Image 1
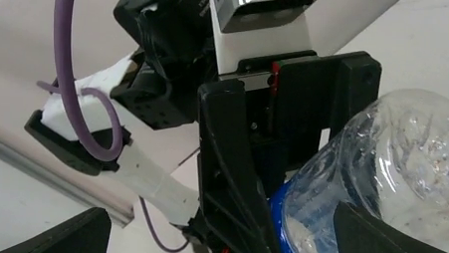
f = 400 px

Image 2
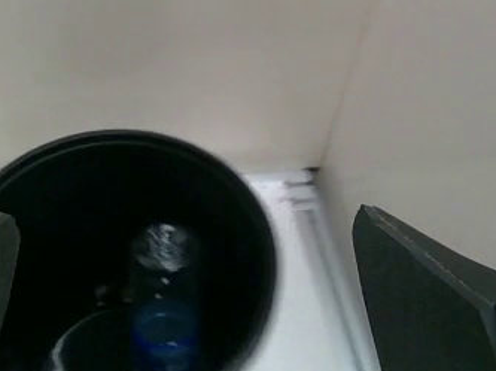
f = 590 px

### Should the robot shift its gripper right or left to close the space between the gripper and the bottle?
Left

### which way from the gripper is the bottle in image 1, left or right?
Right

